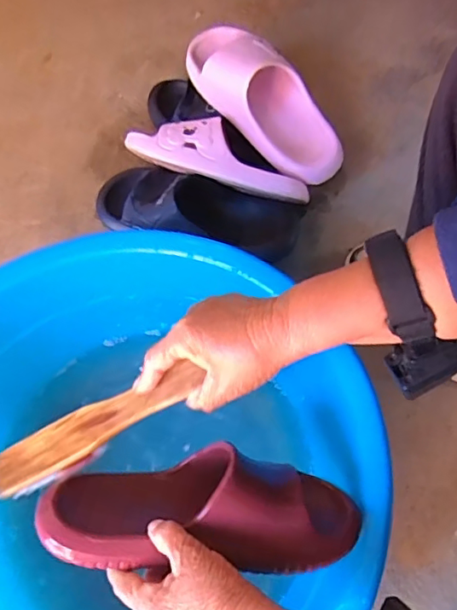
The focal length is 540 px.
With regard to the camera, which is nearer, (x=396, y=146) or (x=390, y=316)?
(x=390, y=316)

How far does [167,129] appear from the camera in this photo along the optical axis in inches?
27.05

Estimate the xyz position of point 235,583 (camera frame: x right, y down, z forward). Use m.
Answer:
(0.006, 0.184, 0.344)

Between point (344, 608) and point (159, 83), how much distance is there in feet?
2.404

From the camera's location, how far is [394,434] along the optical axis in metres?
0.633

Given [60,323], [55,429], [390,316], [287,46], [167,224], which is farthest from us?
[287,46]

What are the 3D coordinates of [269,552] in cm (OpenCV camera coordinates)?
(3.1, 18.2, 38.2)

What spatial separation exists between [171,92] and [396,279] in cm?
59.1

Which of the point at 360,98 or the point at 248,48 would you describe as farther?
the point at 360,98

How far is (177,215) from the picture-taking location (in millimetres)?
668

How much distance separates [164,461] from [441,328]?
0.368 meters

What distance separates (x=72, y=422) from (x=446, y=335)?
0.288m

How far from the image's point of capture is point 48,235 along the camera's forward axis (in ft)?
2.494

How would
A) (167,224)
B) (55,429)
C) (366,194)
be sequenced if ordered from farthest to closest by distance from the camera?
(366,194) → (167,224) → (55,429)

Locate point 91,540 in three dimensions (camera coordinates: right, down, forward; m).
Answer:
(-0.097, 0.170, 0.381)

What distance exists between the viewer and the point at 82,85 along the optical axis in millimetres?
865

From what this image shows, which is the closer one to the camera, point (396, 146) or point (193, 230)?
point (193, 230)

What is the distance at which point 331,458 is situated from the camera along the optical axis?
0.497 meters

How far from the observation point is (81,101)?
2.806ft

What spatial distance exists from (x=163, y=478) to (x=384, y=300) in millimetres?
241

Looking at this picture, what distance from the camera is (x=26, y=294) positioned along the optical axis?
0.557 m

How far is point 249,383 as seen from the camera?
35.6cm

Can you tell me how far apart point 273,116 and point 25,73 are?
0.445 m
